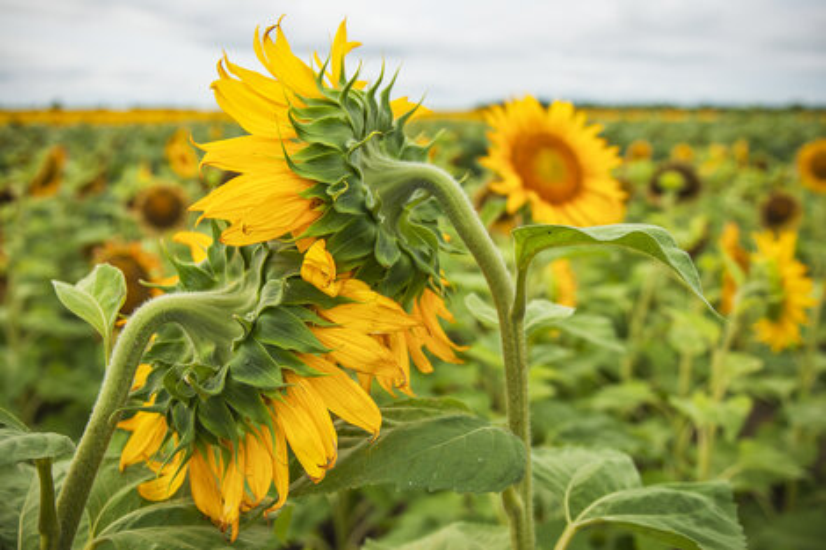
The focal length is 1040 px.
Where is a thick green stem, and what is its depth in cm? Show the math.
Location: (505, 313)
Endpoints: (441, 169), (533, 545)
Size in the image = sqrt((533 - 441)**2 + (545 - 169)**2) = 387 px
Actual size ~ 27.8 cm
Depth = focal length * actual size / size in the image = 1040 * 27.8 / 387 = 74.7 cm
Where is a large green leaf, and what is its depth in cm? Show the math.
Location: (426, 452)
Endpoints: (296, 482), (522, 447)
Size in the image = sqrt((522 - 296)**2 + (482 - 447)**2) = 229 px
Actual size ~ 15.6 cm
Depth = focal length * actual size / size in the image = 1040 * 15.6 / 229 = 70.8 cm
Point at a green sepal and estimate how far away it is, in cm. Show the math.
Location: (287, 332)
Endpoints: (257, 320), (329, 350)
Size in the image = sqrt((329 - 257)**2 + (350 - 320)**2) = 78 px
Actual size ~ 5.0 cm
Depth = focal length * actual size / size in the image = 1040 * 5.0 / 78 = 66.7 cm
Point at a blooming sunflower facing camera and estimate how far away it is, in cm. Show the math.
Location: (552, 164)
Endpoints: (487, 113), (621, 218)
Size in the image = sqrt((621 - 487)**2 + (218 - 113)**2) = 170 px
Actual size ~ 25.8 cm
Depth = focal length * actual size / size in the image = 1040 * 25.8 / 170 = 157.8 cm
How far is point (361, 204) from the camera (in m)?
0.681
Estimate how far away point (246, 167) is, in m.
0.691
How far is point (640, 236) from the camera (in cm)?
65.7
